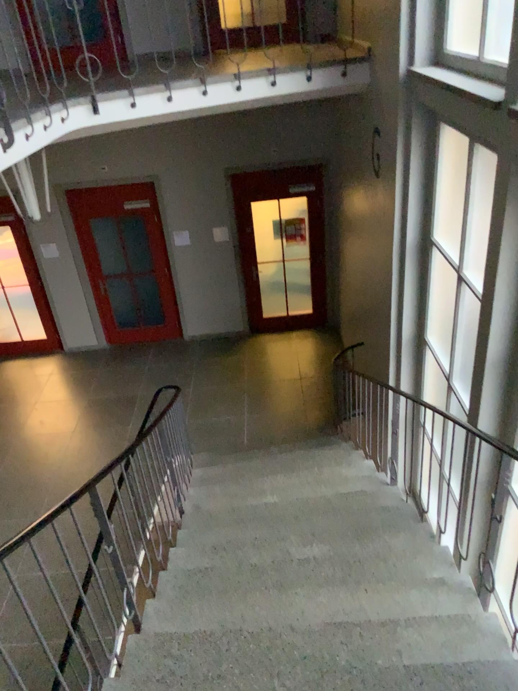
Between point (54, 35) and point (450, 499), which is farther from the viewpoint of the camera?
point (54, 35)

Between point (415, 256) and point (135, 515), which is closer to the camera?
point (135, 515)

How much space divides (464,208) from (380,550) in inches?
82.3

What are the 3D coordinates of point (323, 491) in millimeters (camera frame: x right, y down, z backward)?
(500, 1163, -4336)

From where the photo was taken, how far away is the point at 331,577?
2.97 m

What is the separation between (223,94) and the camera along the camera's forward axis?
4.57 meters

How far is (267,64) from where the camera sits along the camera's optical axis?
454 centimetres

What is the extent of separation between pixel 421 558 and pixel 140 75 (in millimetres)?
3895

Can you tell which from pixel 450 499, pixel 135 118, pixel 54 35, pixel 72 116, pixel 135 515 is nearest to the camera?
pixel 135 515

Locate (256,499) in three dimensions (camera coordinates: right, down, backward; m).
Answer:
(-0.01, 1.22, -4.31)

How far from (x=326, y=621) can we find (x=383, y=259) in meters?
3.03

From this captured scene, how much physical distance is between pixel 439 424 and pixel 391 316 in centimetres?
154

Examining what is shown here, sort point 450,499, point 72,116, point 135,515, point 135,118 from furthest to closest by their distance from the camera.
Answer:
point 135,118 > point 72,116 > point 450,499 > point 135,515

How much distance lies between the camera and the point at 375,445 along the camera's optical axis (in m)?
4.81

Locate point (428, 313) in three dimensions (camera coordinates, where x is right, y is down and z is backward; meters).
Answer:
(1.32, -0.19, -4.39)

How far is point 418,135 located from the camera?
3.98 m

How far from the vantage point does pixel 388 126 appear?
164 inches

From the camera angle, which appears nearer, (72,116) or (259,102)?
(72,116)

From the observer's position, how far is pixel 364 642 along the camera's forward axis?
2.38m

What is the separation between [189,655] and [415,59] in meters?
3.60

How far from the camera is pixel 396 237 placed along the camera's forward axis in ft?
14.7

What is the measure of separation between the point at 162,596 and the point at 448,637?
1413mm

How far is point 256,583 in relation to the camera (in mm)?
2990
